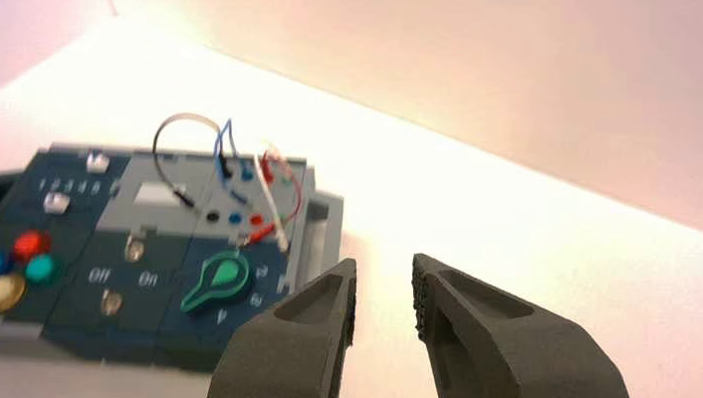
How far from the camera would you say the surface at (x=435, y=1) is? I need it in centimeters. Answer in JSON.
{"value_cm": 48.8}

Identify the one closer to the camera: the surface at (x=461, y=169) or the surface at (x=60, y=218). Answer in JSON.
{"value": "surface at (x=60, y=218)"}

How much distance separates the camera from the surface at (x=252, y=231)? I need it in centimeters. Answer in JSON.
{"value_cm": 42.3}

